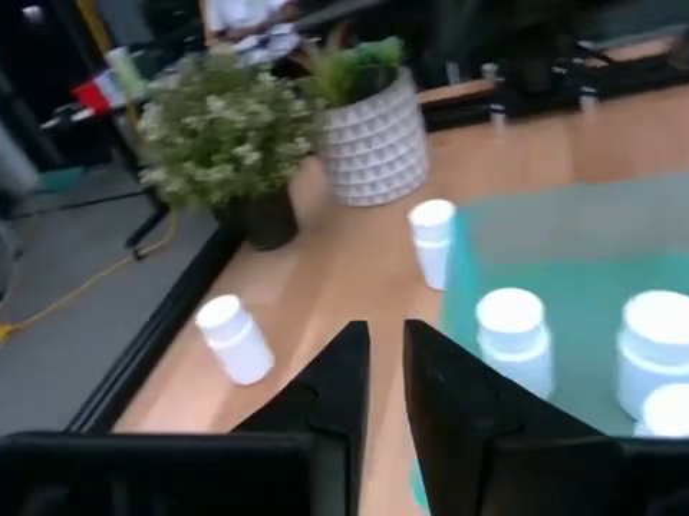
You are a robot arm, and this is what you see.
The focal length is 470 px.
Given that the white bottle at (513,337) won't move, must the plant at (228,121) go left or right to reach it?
Right.

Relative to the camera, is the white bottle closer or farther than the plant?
Closer.

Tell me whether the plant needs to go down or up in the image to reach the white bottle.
Down.

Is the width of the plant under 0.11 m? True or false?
False.

